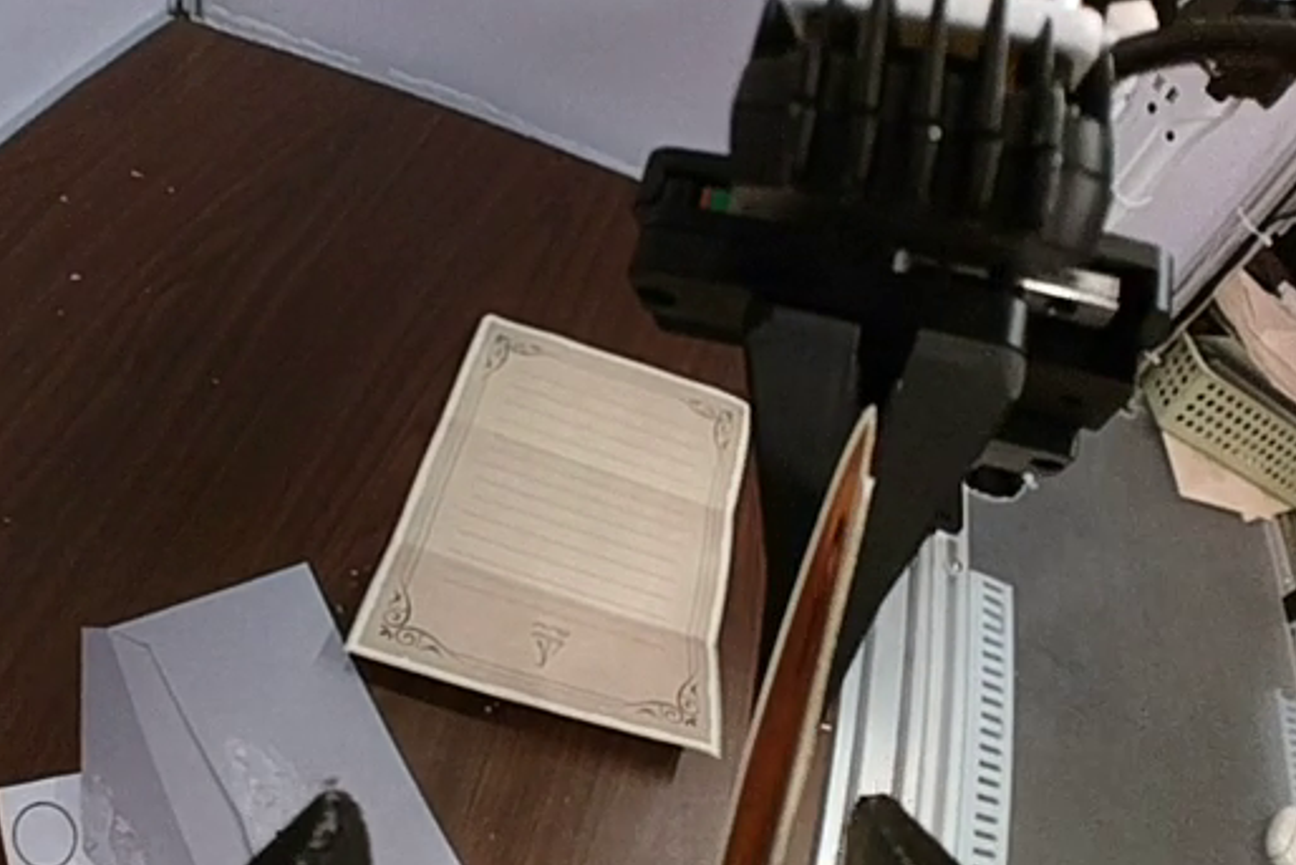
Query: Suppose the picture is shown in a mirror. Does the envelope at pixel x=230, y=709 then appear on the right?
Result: yes
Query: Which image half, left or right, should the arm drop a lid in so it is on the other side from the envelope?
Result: right
